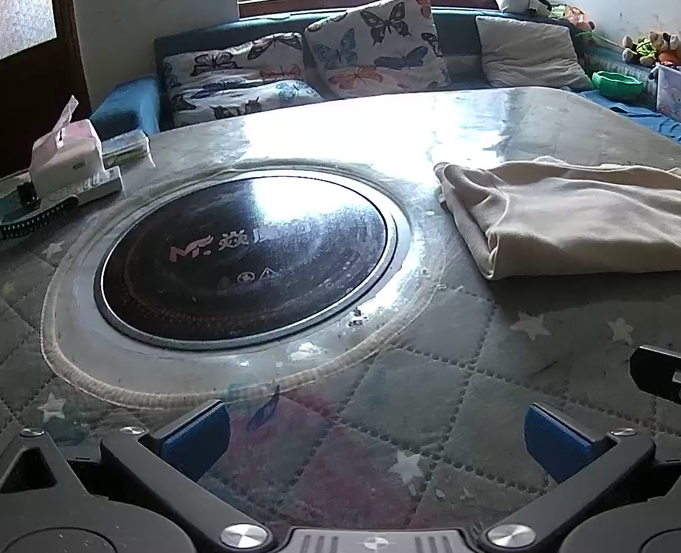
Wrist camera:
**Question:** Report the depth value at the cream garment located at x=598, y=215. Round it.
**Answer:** ~12 inches

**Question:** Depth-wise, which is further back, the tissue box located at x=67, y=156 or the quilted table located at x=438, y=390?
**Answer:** the tissue box

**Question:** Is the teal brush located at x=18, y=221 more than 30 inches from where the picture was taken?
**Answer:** no

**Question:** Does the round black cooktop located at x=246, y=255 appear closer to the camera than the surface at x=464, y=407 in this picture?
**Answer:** no

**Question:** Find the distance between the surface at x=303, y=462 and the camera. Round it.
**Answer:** ~8 inches

